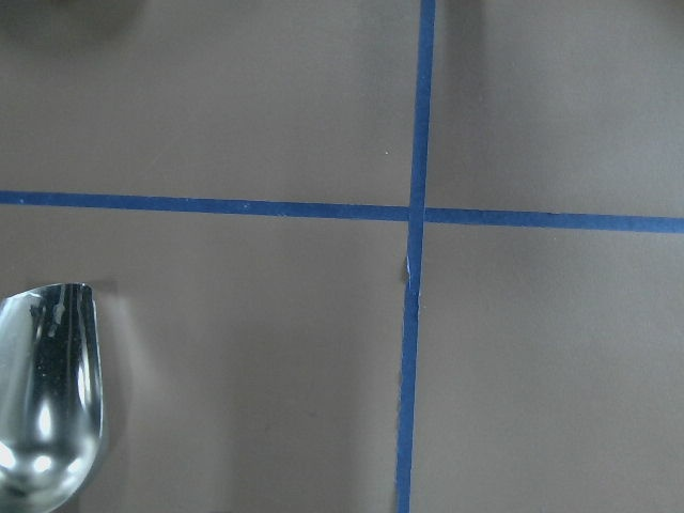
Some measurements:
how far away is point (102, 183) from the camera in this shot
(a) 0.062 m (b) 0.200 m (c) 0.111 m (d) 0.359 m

d

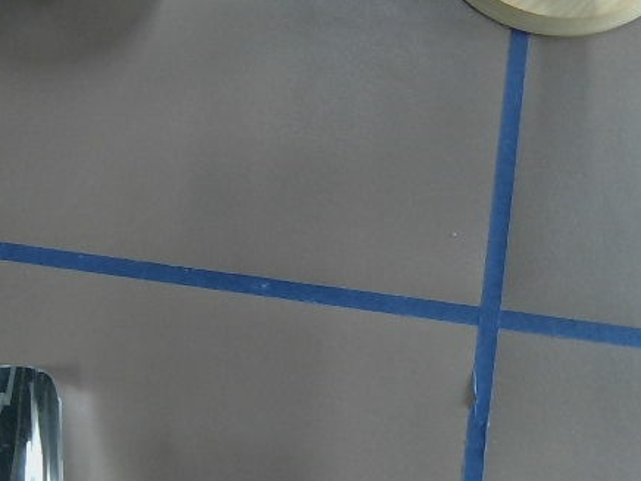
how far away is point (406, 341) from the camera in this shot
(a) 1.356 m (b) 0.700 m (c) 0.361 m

c

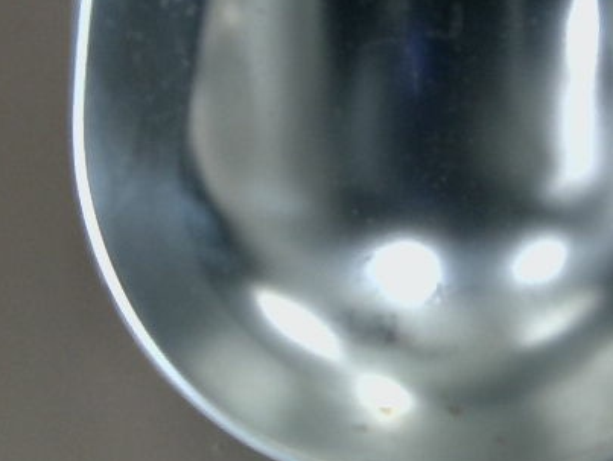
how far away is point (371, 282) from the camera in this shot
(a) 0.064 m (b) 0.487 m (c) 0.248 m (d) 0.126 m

d

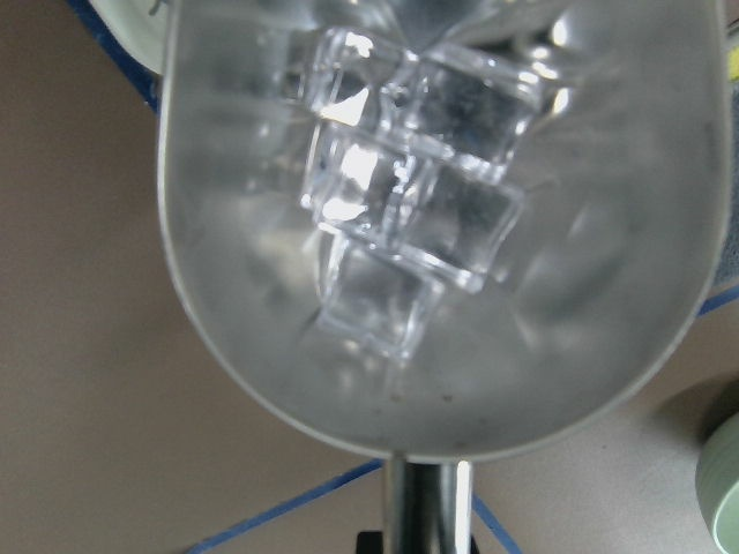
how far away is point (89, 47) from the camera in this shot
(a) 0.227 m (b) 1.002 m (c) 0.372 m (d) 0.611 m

a

